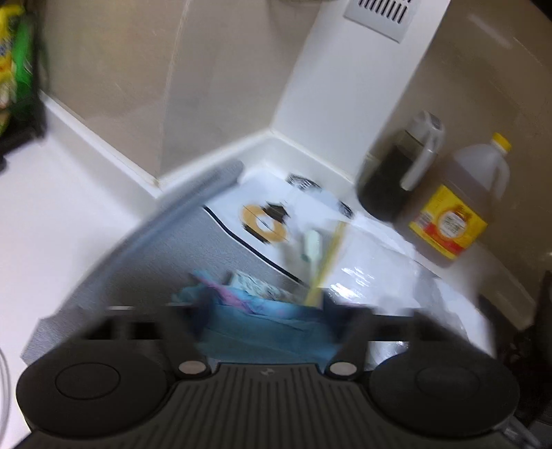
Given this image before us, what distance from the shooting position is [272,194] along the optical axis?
340 millimetres

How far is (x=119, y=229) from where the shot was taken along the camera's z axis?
0.228 m

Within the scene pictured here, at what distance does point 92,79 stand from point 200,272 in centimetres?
22.9

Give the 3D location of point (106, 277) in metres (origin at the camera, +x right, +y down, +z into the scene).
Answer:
(-0.131, 0.036, 0.174)

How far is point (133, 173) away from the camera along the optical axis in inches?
8.42

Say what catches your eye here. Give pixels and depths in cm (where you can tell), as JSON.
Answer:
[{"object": "yellow stick", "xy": [328, 259]}, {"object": "dark jug", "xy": [393, 180], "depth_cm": 36.2}, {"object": "grey mat", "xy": [166, 263], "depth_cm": 20.5}, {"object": "yellow-labelled jug", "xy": [459, 214], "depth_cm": 32.5}, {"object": "small pale spoon", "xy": [312, 242]}]

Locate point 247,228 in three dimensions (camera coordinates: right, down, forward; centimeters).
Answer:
(-2.5, -0.4, 28.0)

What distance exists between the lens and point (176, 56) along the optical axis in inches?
5.61

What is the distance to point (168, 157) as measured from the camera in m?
0.211

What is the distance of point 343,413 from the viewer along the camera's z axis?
0.044 meters

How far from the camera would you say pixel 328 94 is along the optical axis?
30.7 cm

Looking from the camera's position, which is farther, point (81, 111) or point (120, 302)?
point (81, 111)

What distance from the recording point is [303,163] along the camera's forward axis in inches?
14.61

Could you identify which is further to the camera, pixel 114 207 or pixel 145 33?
pixel 114 207

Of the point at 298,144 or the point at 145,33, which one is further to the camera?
the point at 298,144

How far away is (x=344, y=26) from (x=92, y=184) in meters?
0.366

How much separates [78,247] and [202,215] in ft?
0.436

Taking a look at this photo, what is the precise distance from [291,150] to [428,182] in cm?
22.5
